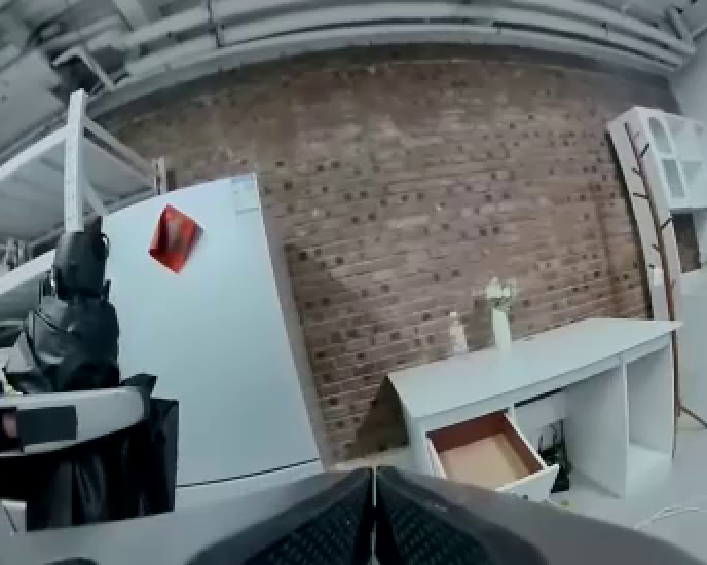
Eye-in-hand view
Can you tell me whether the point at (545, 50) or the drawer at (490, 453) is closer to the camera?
drawer at (490, 453)

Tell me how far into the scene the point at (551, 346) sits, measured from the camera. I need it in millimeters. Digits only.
1137

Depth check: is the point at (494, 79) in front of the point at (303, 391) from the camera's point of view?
nope

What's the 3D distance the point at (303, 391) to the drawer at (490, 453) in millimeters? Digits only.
645

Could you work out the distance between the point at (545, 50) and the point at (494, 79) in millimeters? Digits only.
577

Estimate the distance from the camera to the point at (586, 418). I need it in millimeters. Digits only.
1093

